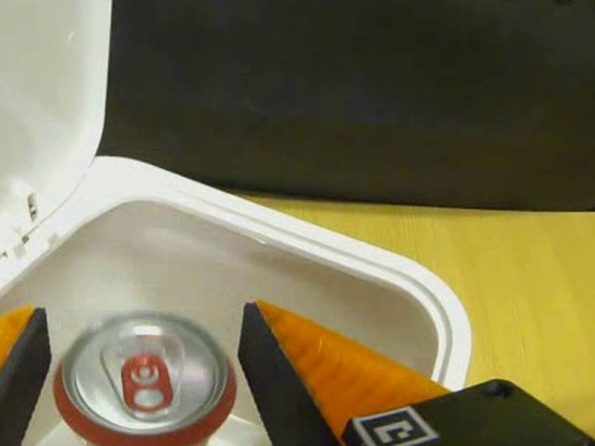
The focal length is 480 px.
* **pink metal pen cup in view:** no
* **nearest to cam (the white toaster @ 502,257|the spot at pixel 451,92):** not in the image
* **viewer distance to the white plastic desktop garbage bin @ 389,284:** 0.176 meters
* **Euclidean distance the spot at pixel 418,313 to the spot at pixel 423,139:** 0.329 meters
